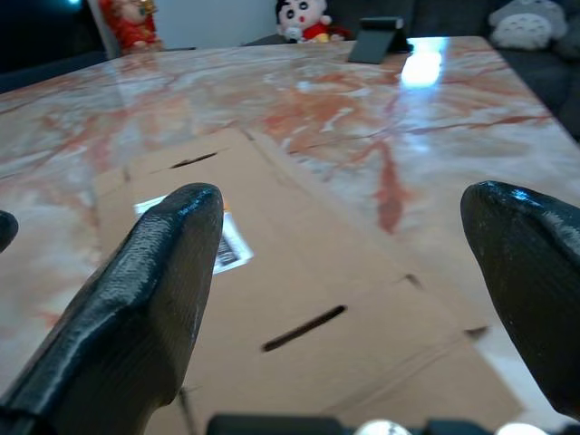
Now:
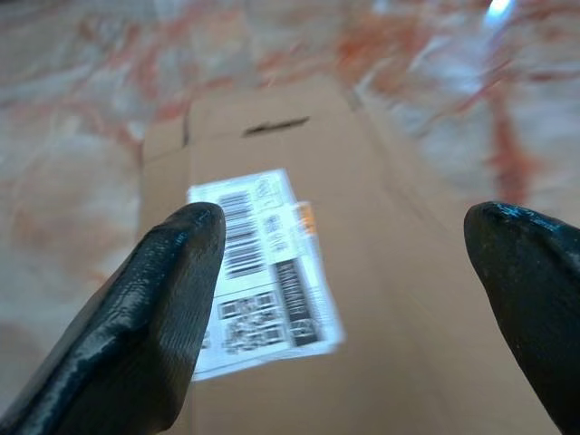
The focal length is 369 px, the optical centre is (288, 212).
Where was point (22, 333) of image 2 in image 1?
out of view
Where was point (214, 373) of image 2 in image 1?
hidden
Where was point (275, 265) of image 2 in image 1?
hidden
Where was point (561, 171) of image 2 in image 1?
[427, 197]
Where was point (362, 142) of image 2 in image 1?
[272, 188]
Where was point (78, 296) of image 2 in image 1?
[27, 328]
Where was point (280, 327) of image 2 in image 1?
hidden
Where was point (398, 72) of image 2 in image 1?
[310, 135]
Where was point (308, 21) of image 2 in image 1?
[242, 102]
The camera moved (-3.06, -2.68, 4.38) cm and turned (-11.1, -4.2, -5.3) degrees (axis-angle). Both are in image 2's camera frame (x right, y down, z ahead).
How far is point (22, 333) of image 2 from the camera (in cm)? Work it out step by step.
Match in image 1: out of view, so can't triangulate
Depth ≈ 14.8 cm
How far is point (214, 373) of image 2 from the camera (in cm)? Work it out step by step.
Match in image 1: hidden, so can't triangulate
Depth ≈ 12.4 cm
